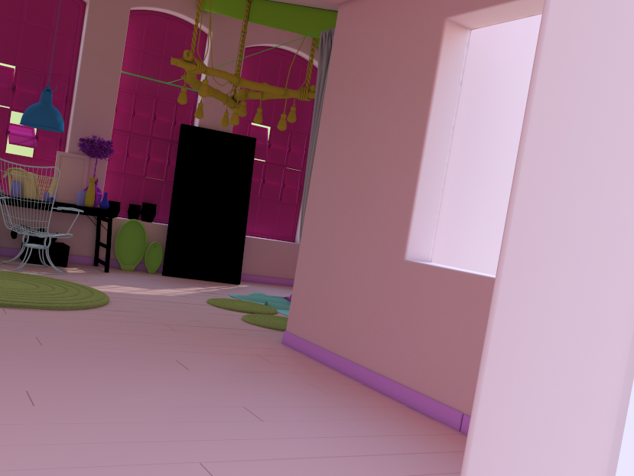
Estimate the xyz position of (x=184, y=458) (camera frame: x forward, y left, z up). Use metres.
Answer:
(2.83, 0.56, -0.93)

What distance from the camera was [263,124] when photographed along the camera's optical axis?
10.7 meters

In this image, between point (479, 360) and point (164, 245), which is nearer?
point (479, 360)

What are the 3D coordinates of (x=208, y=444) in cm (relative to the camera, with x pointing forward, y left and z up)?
(306, 50, -94)

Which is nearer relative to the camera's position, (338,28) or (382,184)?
(382,184)

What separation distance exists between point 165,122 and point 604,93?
952 cm

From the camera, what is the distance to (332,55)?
5792 mm

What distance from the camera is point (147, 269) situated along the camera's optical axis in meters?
9.49

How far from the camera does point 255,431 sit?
3.36 meters

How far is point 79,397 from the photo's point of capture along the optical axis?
3.41 meters

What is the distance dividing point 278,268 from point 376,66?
19.9 ft

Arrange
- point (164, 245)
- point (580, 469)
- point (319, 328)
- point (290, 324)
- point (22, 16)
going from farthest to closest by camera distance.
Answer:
1. point (164, 245)
2. point (22, 16)
3. point (290, 324)
4. point (319, 328)
5. point (580, 469)

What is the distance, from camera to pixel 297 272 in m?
5.83

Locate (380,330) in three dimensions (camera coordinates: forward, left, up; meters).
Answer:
(4.76, -0.44, -0.65)

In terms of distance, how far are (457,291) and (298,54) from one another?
24.8 feet

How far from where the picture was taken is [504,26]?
5001 mm

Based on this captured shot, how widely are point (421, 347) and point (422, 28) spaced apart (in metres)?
2.21

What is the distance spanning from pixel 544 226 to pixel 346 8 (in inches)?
201

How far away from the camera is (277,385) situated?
4367 millimetres

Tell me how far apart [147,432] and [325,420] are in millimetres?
1083

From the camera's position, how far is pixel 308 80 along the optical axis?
24.1ft

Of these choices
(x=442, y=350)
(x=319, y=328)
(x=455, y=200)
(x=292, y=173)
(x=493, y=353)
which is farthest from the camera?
(x=292, y=173)
